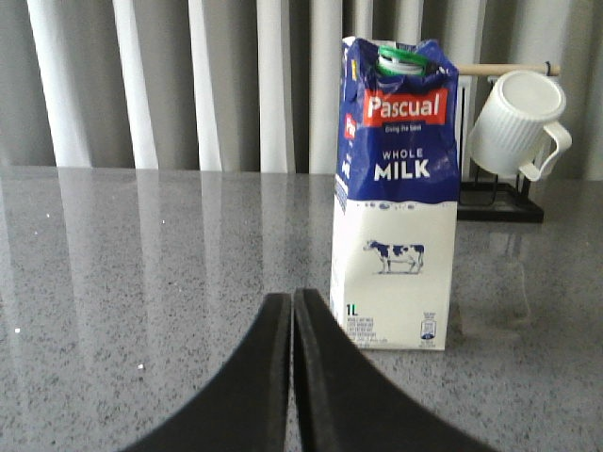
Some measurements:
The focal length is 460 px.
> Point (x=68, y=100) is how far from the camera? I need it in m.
Roughly 0.748 meters.
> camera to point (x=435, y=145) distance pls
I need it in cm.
Roughly 27.7 centimeters.
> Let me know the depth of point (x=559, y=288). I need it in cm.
Roughly 40.3 centimeters.
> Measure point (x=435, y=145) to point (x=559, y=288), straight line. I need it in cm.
Roughly 21.8 centimeters.
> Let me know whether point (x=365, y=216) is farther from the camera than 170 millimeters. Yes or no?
Yes.
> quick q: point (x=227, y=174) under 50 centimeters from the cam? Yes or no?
No.
